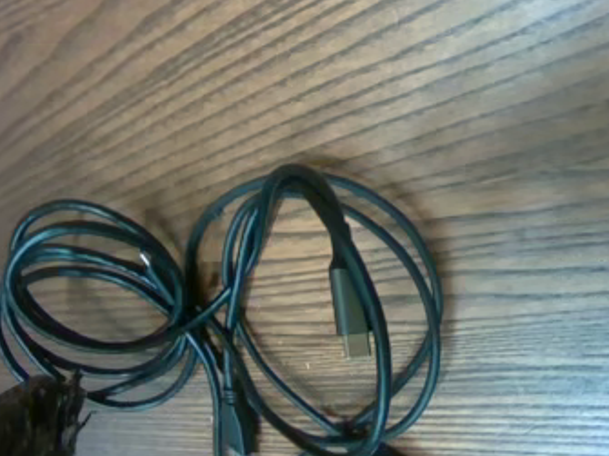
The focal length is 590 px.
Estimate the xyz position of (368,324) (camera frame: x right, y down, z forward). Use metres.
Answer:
(0.026, 0.039, 0.239)

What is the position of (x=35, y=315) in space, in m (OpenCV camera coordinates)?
(-0.131, 0.042, 0.309)

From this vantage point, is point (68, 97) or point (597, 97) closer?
point (597, 97)

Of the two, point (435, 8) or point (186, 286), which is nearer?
point (435, 8)

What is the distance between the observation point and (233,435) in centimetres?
29.9

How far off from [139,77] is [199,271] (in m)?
0.094

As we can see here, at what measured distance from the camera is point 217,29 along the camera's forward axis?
24.6 centimetres

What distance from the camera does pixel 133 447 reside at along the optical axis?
0.355 meters

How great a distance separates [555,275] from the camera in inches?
8.07

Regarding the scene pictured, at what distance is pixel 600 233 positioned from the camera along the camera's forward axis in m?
0.193

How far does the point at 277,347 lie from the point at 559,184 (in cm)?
14.9

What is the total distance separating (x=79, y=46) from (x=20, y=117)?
6.0 centimetres

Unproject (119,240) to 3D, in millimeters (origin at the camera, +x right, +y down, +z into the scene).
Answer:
(-84, 5, 283)

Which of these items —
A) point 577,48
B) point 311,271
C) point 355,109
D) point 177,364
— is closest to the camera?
point 577,48

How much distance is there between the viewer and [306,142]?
240 mm

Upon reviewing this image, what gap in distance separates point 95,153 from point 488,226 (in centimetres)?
19.5

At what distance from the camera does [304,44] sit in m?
0.228

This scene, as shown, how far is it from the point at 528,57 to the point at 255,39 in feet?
0.356

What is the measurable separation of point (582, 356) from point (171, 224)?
190 mm

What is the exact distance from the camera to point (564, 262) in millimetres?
202

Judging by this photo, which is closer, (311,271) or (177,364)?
(311,271)

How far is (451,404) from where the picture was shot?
24.2 centimetres

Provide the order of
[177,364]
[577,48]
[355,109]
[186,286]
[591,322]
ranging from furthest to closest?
[177,364] > [186,286] > [355,109] > [591,322] > [577,48]
